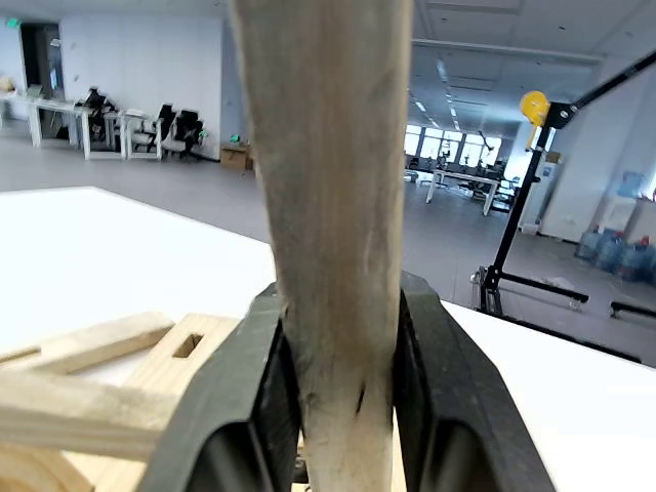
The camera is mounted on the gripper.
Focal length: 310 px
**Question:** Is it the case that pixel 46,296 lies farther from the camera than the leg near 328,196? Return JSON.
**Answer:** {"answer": true}

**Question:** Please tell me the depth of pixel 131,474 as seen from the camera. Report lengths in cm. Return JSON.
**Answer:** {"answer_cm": 17.7}

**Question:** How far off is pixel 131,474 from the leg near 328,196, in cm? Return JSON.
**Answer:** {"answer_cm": 21.5}

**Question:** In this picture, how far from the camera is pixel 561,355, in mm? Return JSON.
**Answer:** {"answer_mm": 382}

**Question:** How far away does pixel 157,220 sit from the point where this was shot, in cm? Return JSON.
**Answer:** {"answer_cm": 59.1}

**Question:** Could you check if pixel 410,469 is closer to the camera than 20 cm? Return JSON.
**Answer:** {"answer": true}

